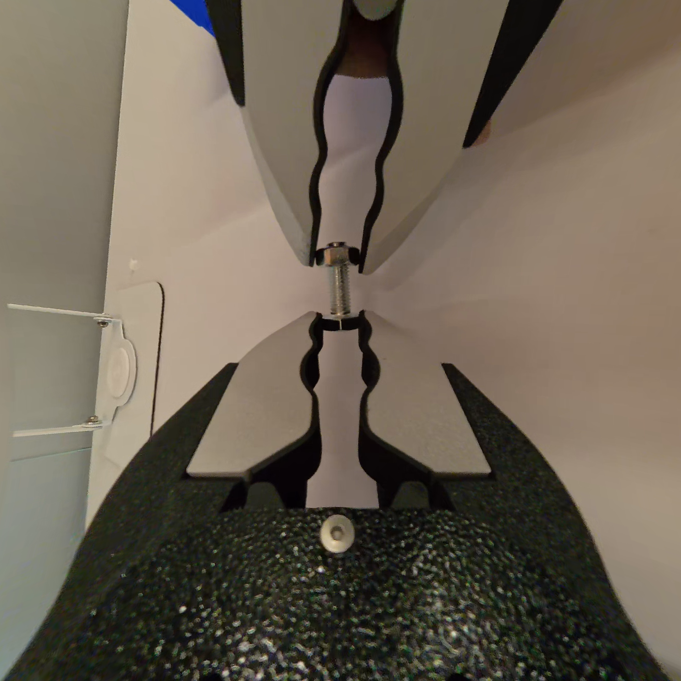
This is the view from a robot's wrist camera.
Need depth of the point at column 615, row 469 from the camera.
4.2 inches
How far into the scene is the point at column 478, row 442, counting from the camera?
2.8 inches
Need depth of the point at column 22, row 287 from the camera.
15.1 inches
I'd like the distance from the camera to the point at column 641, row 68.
4.5 inches
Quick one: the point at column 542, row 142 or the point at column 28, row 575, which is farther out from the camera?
the point at column 28, row 575
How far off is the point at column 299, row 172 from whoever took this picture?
3.8 inches
